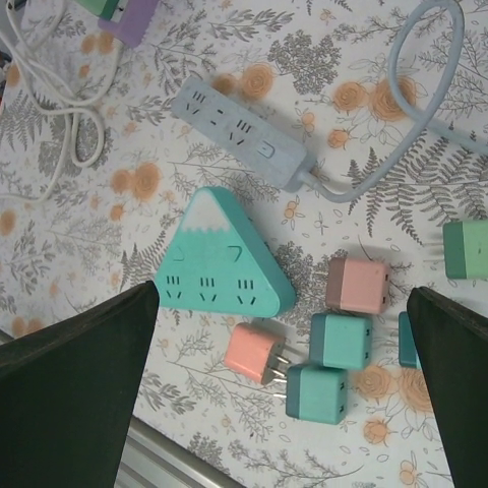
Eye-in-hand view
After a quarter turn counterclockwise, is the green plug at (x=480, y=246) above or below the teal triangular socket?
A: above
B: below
A
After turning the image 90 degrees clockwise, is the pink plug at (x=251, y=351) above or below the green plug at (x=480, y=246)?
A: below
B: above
B
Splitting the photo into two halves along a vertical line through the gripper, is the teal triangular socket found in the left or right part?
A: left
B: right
A
